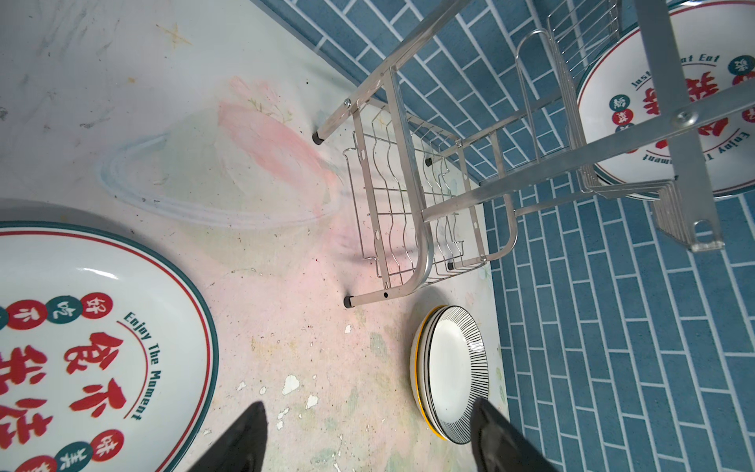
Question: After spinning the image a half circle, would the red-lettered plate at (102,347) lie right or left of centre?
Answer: right

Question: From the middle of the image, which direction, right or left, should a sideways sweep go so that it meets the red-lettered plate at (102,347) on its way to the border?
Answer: left

